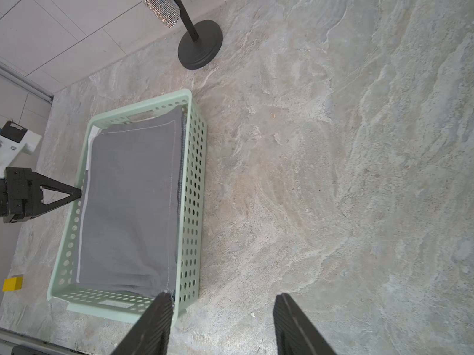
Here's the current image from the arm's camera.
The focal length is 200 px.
What's the remaining forward stroke to the basket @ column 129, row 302? Round it. Say it as you would aloud.
fifteen centimetres

left or right to line up w/ the basket?
left

Does pointing the jaws straight at the basket require an upward or a downward shift in the gripper camera image?
down

